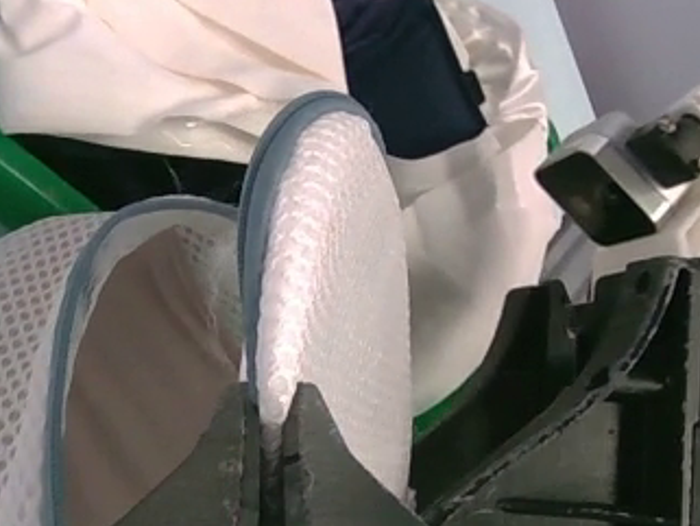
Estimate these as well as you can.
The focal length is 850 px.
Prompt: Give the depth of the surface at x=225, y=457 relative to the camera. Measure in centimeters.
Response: ~10.5 cm.

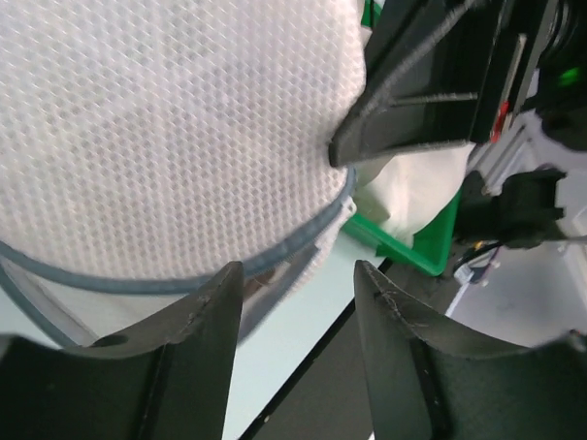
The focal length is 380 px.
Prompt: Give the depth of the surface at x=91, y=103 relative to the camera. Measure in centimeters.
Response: ~12.9 cm.

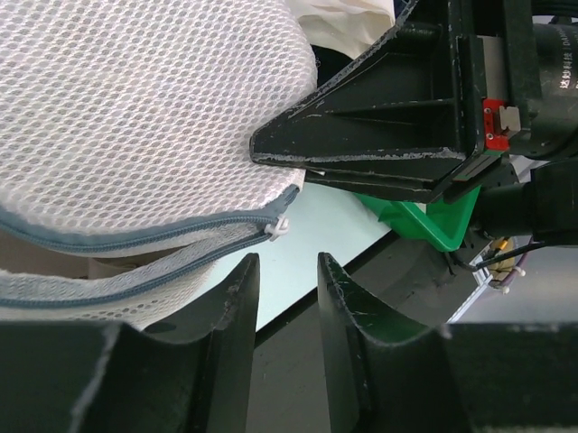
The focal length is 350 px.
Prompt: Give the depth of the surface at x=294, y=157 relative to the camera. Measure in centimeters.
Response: ~12.7 cm.

